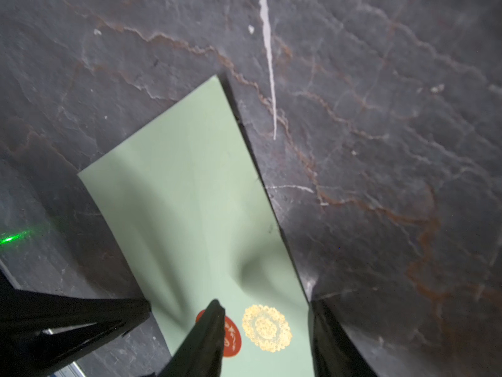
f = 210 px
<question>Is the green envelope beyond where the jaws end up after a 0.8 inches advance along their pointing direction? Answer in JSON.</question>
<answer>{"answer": true}</answer>
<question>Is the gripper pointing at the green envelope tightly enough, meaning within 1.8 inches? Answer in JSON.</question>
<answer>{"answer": false}</answer>
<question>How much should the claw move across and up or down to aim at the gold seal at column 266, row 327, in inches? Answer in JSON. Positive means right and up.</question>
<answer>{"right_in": -0.1, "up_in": -0.7}</answer>
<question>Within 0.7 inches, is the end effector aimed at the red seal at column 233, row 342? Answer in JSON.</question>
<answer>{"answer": false}</answer>
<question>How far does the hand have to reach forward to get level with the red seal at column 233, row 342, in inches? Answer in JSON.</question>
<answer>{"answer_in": 0.3}</answer>
